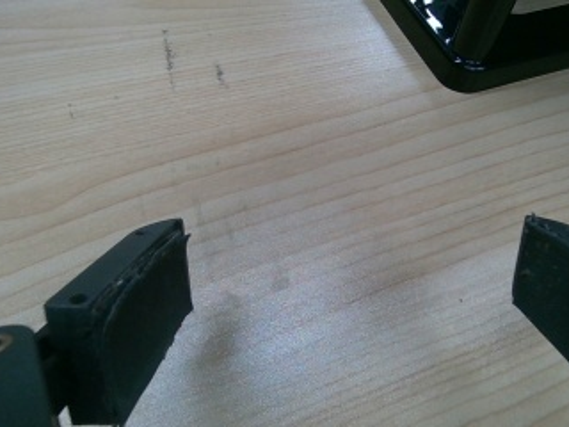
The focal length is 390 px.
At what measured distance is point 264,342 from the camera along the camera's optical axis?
117 millimetres

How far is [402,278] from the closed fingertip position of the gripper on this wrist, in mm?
29

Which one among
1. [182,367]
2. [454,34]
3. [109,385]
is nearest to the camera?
[109,385]

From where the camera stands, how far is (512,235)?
13.1 centimetres

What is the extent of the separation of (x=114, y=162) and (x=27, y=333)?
0.327ft

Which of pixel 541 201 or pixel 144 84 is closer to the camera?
pixel 541 201

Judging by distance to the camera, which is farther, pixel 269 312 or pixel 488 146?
pixel 488 146

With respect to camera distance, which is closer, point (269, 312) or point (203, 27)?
point (269, 312)

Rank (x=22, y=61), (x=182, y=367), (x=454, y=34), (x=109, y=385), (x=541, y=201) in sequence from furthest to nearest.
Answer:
(x=22, y=61) → (x=454, y=34) → (x=541, y=201) → (x=182, y=367) → (x=109, y=385)

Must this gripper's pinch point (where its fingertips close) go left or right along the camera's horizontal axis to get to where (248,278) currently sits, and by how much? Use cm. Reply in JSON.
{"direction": "left", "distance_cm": 2.9}

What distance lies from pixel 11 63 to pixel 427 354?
0.212m

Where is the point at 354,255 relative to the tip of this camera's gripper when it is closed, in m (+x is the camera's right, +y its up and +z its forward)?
(0.006, -0.007, 0.018)

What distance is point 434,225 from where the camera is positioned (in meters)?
0.134

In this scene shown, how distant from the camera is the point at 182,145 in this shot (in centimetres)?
15.6

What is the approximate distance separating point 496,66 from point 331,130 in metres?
0.076

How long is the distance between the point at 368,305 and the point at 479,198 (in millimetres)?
60

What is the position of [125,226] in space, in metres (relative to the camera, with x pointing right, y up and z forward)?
(-0.055, -0.005, 0.139)

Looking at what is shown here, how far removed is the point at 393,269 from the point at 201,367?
6.7cm

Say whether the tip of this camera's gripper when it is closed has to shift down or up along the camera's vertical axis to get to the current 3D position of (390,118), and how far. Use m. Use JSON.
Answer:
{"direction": "up", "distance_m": 0.048}

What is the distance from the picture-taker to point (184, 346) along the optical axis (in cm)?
11.8

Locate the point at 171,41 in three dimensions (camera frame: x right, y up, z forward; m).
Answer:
(-0.053, 0.082, 0.187)

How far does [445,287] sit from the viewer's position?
0.123m

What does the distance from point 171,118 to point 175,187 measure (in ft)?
0.114

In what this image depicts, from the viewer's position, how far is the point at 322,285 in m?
0.125

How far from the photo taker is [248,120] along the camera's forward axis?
0.530 ft

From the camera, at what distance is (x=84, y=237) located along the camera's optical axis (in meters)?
0.138

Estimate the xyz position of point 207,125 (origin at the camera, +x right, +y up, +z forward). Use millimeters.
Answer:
(-31, 36, 161)
